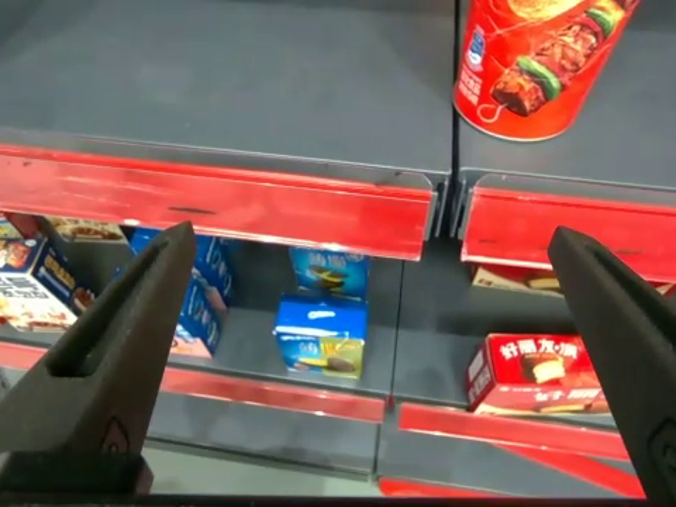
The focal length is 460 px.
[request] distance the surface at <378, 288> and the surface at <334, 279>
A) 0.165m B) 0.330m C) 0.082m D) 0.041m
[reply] C
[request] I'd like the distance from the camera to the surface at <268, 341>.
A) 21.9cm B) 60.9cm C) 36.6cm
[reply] B
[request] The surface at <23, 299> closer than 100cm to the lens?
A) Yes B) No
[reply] A
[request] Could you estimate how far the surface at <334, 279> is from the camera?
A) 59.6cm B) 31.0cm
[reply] A
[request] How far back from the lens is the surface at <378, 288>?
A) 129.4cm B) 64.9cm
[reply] B
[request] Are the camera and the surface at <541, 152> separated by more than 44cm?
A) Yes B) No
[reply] B
